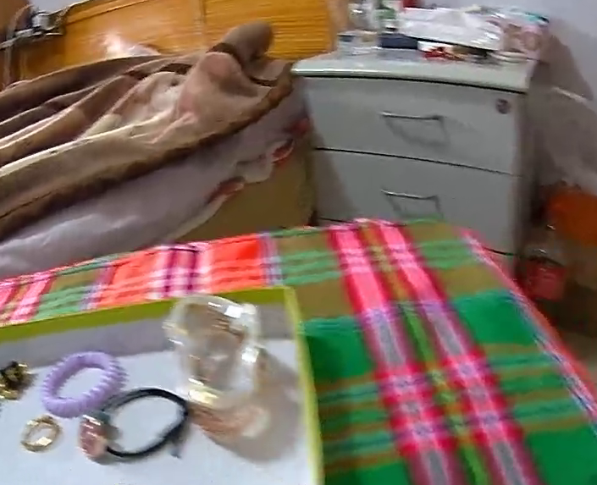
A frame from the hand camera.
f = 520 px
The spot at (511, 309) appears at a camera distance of 31.7 cm.
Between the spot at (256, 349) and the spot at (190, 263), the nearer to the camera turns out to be the spot at (256, 349).
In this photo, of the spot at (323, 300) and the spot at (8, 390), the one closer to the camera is the spot at (8, 390).
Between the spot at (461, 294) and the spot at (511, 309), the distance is 3.5 cm.
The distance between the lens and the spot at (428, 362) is 27.7 cm.
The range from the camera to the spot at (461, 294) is 33.5 cm.
